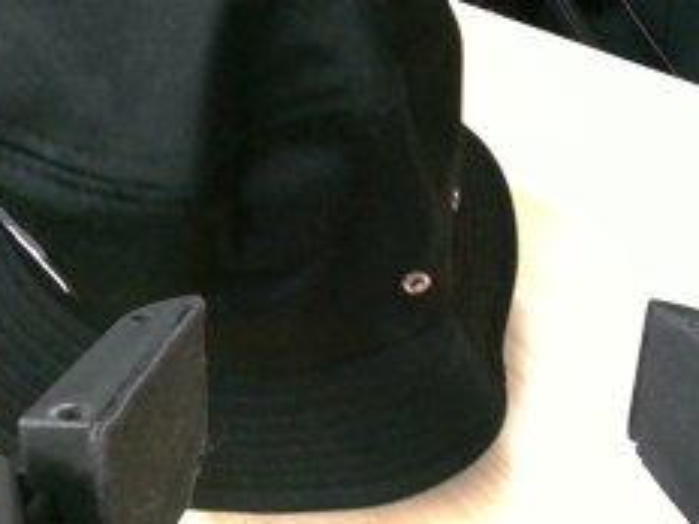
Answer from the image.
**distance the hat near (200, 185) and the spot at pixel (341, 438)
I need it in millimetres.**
118 millimetres.

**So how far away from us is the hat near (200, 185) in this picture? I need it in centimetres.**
15.7 centimetres.

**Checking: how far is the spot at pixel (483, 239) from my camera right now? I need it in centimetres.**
28.3 centimetres.

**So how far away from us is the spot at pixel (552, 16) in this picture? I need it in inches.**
58.0 inches.

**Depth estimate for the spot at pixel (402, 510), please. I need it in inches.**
11.4 inches.

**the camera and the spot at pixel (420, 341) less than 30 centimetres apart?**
Yes.

